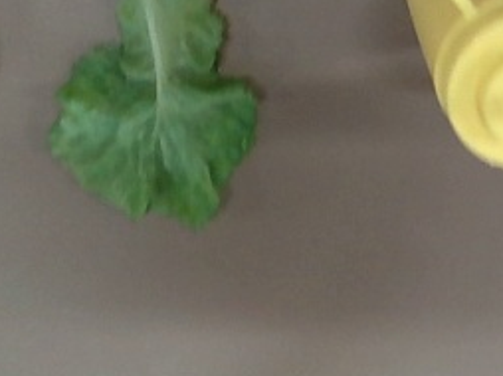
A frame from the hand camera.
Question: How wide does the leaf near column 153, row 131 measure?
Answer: 10.8 cm.

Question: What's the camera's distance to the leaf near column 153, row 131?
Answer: 44.8 cm.

